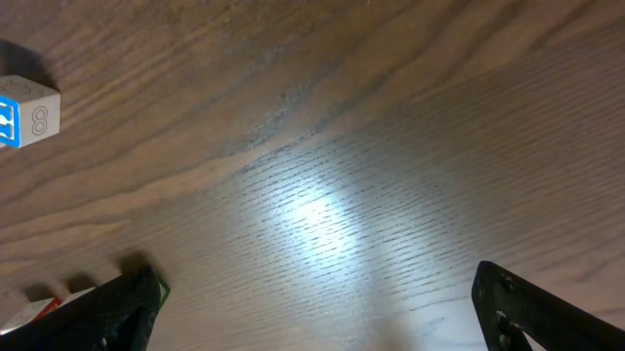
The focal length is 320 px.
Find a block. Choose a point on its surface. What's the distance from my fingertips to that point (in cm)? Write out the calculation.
Where the fingertips would meet: pixel (309, 290), depth: about 9.5 cm
Block: pixel (29, 100), depth: about 18.1 cm
Forward = object depth - fingertip depth = 18.1 - 9.5 = 8.6 cm
Right of the fingertips: about -16.1 cm
Down from the fingertips: about -7.7 cm
Total distance = sqrt(forward^2 + right^2 + down^2) = sqrt(8.6^2 + (-16.1)^2 + (-7.7)^2) = 19.8 cm
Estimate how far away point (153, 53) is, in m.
0.185
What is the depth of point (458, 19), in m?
0.166
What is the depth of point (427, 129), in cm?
19.3
